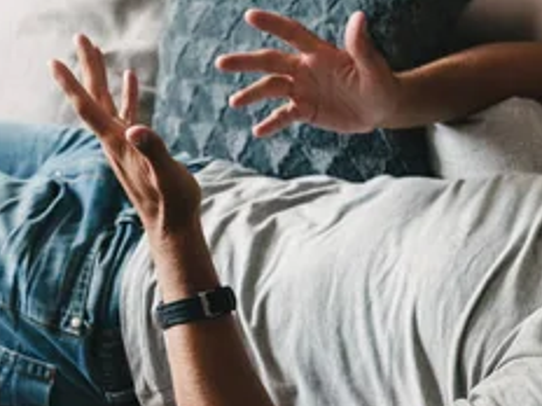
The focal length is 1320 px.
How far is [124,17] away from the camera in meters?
2.01

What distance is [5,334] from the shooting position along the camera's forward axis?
1.62 meters

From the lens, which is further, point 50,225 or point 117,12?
point 117,12

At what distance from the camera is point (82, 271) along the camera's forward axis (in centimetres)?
160

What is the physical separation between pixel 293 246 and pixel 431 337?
0.76ft

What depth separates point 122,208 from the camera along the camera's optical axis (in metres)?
1.67

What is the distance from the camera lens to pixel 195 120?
180 cm

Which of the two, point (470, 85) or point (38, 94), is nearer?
point (470, 85)

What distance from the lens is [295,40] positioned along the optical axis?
1.61 metres

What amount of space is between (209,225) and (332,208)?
155mm

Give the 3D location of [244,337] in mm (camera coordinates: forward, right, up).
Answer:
(1508, -30, -153)

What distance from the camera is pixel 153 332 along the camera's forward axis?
5.01ft

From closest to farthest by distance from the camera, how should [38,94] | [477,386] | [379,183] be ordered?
[477,386] → [379,183] → [38,94]

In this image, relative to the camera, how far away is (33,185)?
1698 mm

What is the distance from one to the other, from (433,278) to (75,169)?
1.74 feet

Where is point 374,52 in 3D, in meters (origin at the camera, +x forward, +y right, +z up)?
(1.62, 0.13, 0.18)

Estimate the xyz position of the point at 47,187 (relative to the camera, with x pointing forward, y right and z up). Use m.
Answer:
(1.68, -0.28, 0.02)

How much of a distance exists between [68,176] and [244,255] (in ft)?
0.93

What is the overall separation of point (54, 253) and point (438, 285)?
18.9 inches

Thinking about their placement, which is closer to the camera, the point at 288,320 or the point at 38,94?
the point at 288,320

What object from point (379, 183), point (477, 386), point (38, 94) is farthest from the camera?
point (38, 94)

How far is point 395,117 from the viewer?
1658 mm

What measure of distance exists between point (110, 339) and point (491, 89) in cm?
57
